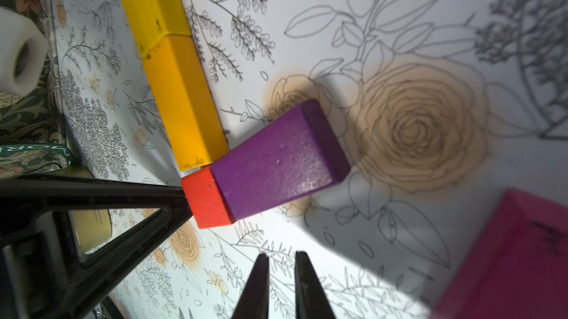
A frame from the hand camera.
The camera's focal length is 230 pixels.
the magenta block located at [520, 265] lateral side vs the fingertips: right
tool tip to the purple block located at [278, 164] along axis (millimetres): 9
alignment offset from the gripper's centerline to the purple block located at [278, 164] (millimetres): left: 1; up: 41
